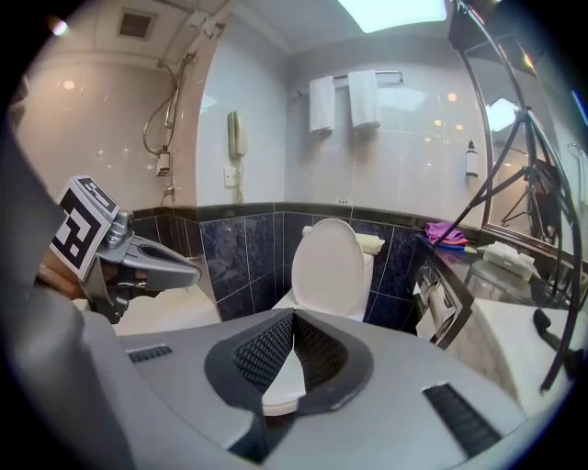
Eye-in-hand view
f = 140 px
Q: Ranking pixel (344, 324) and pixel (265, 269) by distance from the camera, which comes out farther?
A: pixel (265, 269)
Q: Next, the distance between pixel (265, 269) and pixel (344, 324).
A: 880 millimetres
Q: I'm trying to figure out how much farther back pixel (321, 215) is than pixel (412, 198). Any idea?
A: 284 millimetres
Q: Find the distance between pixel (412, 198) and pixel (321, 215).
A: 496 millimetres
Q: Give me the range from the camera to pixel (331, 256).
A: 617 millimetres
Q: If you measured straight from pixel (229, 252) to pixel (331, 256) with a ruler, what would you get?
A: 493 millimetres
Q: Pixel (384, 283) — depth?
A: 696 millimetres
